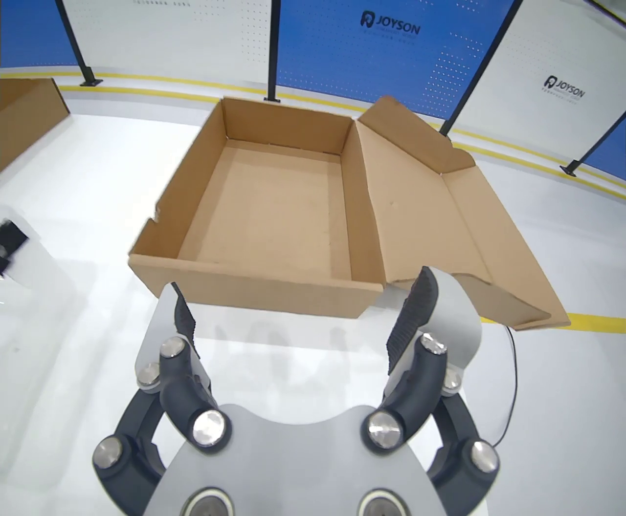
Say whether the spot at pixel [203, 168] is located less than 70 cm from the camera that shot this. Yes
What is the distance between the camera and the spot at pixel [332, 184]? 37.3 cm or so.
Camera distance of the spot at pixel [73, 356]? It's roughly 20.2 cm from the lens.
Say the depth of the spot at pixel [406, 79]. The camera is 163.3 cm from the spot at pixel [406, 79].
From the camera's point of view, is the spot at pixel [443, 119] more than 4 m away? No
